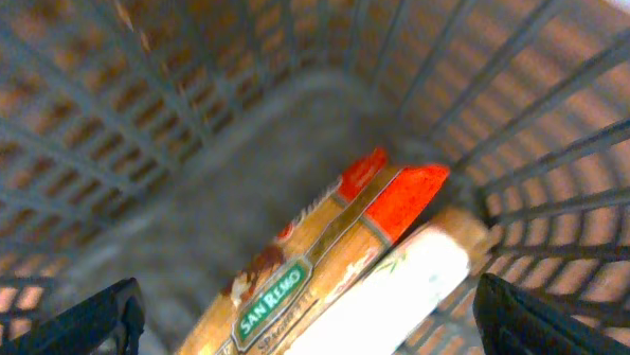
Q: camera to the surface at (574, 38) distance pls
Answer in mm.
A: 157 mm
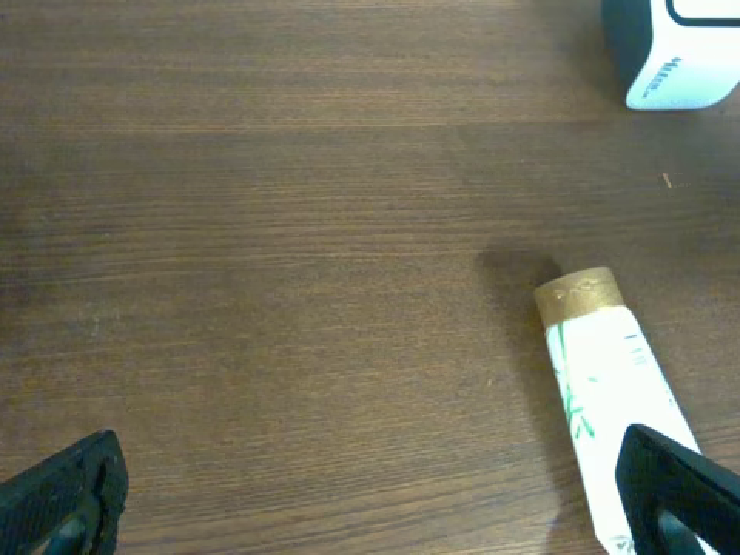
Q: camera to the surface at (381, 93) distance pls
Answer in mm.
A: 386 mm
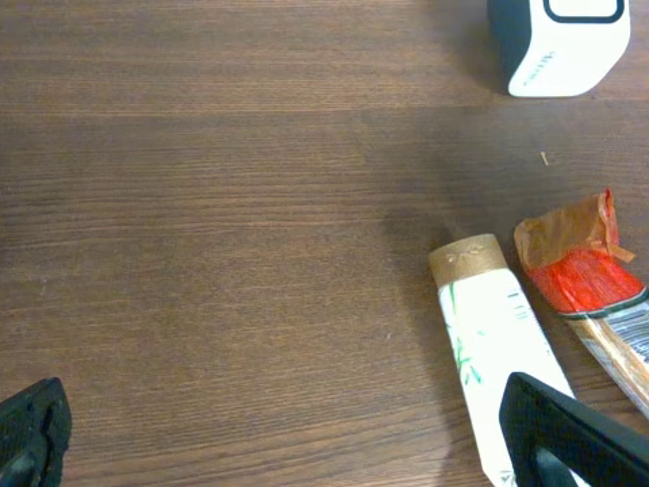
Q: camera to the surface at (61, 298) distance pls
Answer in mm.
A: 286 mm
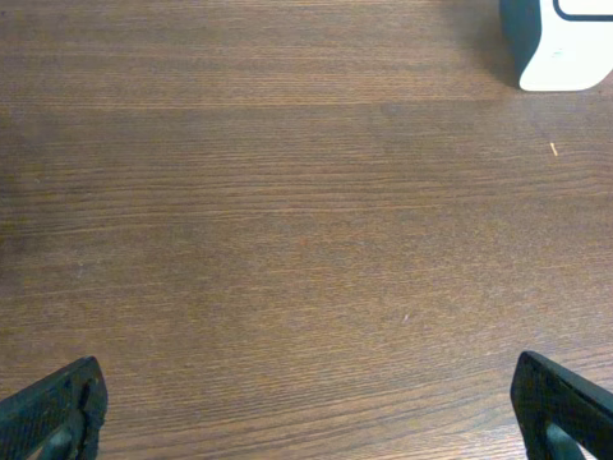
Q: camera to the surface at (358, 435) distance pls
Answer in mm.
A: 279 mm
